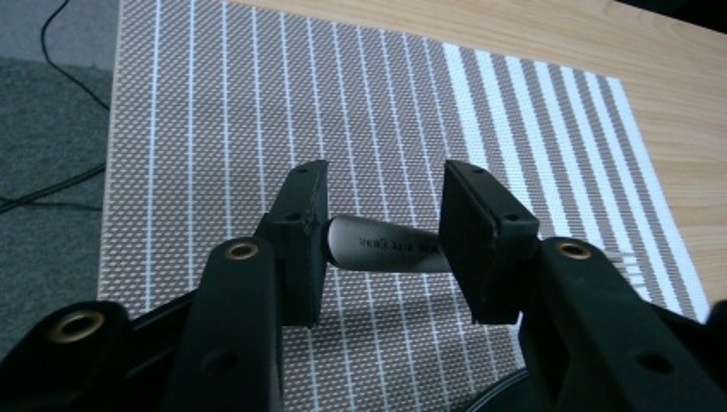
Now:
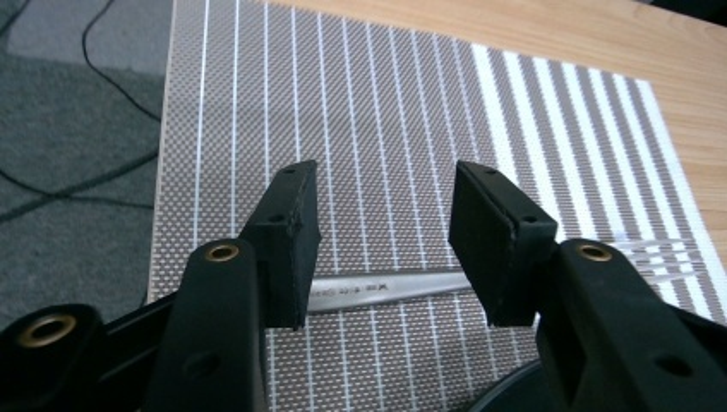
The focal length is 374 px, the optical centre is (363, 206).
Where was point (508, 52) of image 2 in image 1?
[480, 51]
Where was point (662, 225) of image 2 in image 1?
[634, 224]
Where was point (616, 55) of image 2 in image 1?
[587, 53]
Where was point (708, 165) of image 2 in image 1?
[677, 162]
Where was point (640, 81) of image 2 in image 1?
[611, 79]
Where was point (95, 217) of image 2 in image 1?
[61, 223]
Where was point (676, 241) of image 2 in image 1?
[648, 239]
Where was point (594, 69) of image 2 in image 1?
[565, 67]
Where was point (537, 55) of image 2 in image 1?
[510, 54]
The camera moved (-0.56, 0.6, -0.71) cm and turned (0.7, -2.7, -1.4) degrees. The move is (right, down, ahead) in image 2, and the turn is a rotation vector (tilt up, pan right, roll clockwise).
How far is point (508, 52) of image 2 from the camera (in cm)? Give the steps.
Same point in image 1: (480, 51)
Lens distortion: small
Corrected for the turn = (480, 51) rotated by (-0.7, 2.7, 1.4) degrees = (503, 57)
Parallax in x = 503 - 508 = -5 px, too small to triangulate
Depth by eye ≈ 22.1 cm
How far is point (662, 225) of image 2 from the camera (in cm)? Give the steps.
Same point in image 1: (634, 224)
Lens distortion: small
Corrected for the turn = (634, 224) rotated by (-0.7, 2.7, 1.4) degrees = (661, 236)
Parallax in y = 236 - 225 = 11 px
Pixels from centre = 236 - 206 = 30 px
Depth = (focal length * move down - pixels from centre * move ahead) / parallax = (374 * 0.6 - 30 * (-0.71)) / 11 = (224.4 - (-21.3)) / 11 = 245.7 / 11 = 22.3 cm
